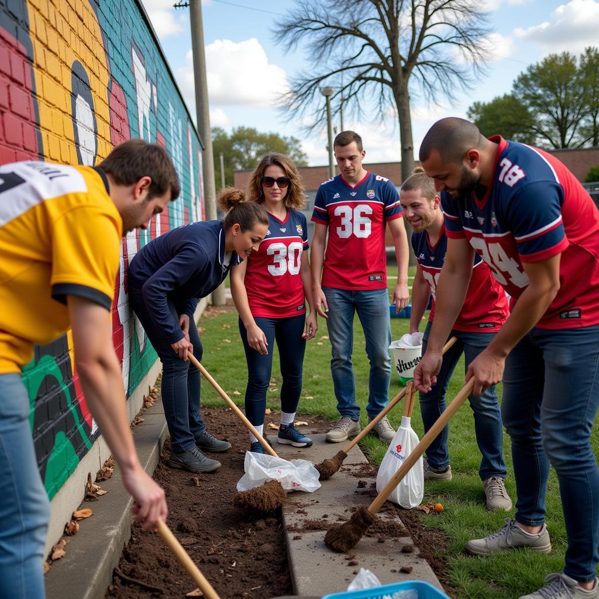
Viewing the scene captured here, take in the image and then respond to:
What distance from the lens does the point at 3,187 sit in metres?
1.78

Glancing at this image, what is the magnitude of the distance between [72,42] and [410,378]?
405 centimetres

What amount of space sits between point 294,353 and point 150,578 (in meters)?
2.08

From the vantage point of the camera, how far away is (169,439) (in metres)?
5.01

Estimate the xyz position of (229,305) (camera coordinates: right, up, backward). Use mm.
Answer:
(-1703, -148, -14500)

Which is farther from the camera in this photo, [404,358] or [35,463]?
[404,358]

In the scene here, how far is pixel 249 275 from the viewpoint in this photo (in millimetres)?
4641

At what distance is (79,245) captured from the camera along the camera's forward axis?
1715mm

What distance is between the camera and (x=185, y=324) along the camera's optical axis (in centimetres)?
458

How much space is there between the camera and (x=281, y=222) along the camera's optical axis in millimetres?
4664

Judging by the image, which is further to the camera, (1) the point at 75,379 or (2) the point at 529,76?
(2) the point at 529,76

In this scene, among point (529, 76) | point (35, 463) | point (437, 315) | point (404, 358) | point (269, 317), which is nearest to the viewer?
point (35, 463)

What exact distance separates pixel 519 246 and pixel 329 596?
5.14 feet

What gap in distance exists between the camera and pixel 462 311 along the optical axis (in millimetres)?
3848

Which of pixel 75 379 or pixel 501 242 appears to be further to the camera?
pixel 75 379

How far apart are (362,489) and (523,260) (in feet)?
6.97

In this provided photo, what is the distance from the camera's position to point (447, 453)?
417 centimetres

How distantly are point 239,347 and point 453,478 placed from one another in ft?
17.1

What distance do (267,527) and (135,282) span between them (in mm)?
1976

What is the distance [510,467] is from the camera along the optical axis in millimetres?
4348

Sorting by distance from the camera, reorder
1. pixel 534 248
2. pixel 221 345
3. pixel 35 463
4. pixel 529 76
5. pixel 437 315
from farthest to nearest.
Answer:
pixel 529 76, pixel 221 345, pixel 437 315, pixel 534 248, pixel 35 463

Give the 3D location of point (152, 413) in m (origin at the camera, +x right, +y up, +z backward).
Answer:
(-1.31, -1.02, -5.37)

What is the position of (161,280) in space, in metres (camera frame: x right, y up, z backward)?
(-0.91, 0.13, -3.96)
